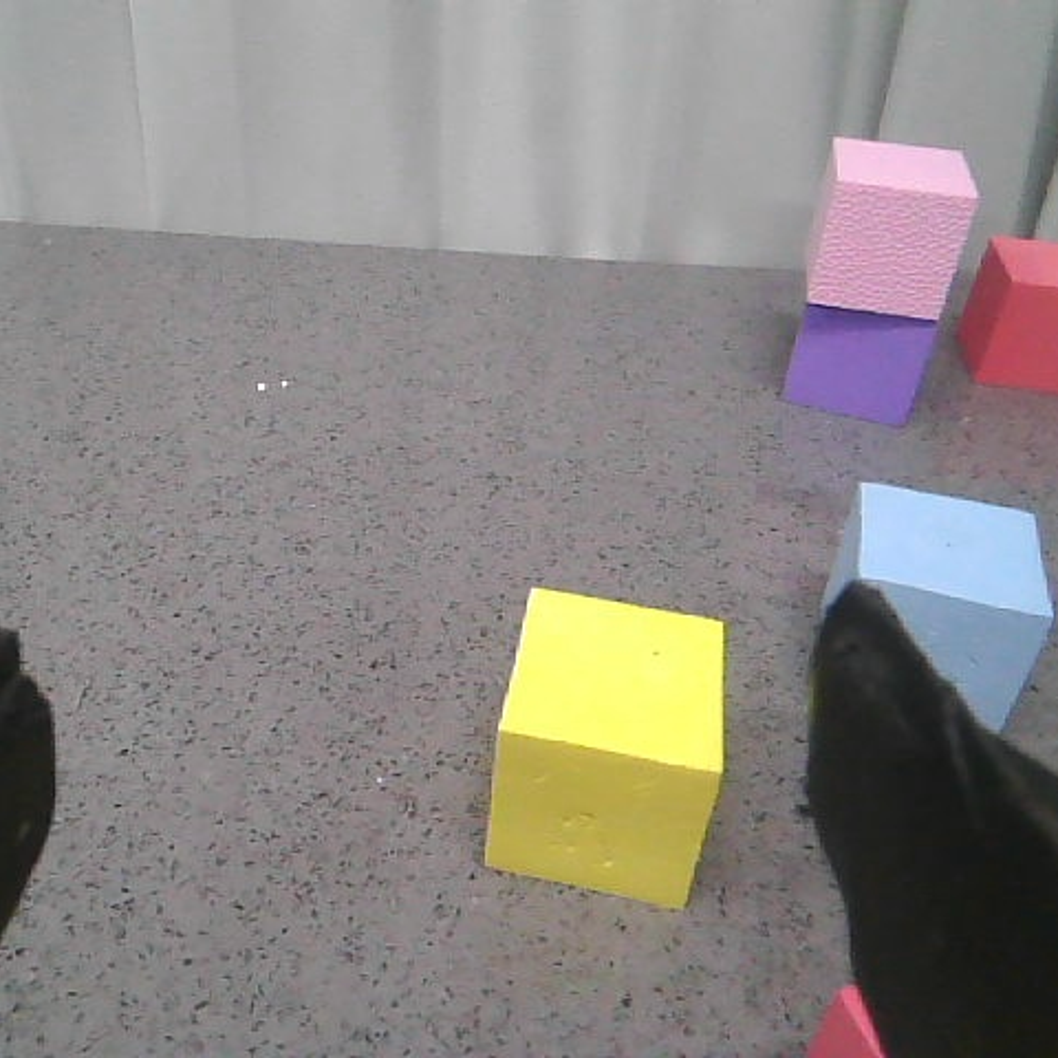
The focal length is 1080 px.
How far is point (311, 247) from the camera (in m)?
0.689
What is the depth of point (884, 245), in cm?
49.1
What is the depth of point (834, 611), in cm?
10.1
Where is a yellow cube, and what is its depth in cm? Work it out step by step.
Location: (611, 743)
Edges: (585, 887), (636, 607)
Size in pixels = √((636 - 585)² + (887 - 607)²) = 285 px
Real size ≈ 8.3 cm
Distance = focal length · real size / size in pixels = 1080 · 8.3 / 285 = 31.5 cm
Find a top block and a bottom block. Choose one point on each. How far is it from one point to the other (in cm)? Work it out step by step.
Top block: pixel (893, 214), depth ≈ 48.3 cm
Bottom block: pixel (860, 362), depth ≈ 53.1 cm
Difference across the image ≈ 6.0 cm
Depth difference = 53.1 - 48.3 = 4.8 cm
Total distance = √(difference across the image² + depth difference²) = √(6.0² + 4.8²) = 7.7 cm
